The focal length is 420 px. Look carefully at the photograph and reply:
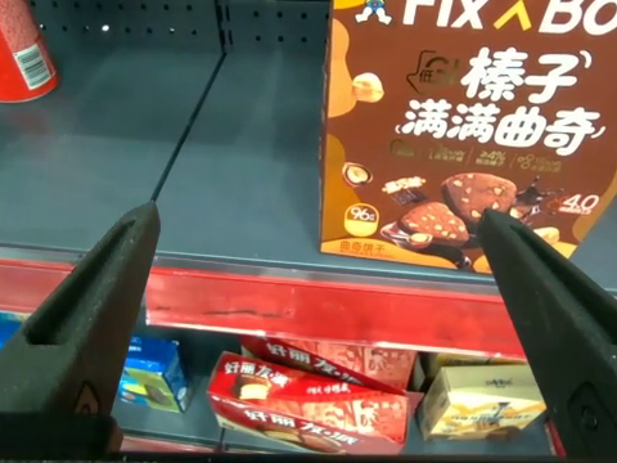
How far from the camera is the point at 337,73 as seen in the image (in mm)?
173

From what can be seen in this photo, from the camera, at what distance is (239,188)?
30.5cm

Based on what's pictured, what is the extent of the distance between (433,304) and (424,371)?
35.2 cm

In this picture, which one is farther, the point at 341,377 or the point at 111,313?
the point at 341,377

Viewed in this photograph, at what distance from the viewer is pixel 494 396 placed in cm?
48.4

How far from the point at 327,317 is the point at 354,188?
0.283ft

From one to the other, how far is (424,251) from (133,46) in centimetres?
40.0

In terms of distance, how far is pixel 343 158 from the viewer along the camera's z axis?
205 mm

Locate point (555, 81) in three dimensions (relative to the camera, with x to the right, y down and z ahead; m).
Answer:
(0.094, -0.057, 0.162)

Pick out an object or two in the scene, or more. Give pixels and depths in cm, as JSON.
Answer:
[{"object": "brown box", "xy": [487, 129], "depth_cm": 18.2}]

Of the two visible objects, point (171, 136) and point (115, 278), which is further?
point (171, 136)

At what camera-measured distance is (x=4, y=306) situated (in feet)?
0.931

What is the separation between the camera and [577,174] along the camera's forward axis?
7.52 inches

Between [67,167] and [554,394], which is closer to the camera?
[554,394]

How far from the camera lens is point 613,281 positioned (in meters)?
0.251

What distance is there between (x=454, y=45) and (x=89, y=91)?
0.362 m

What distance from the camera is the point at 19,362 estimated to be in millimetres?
70

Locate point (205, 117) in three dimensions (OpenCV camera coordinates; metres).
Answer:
(-0.091, -0.100, 0.367)
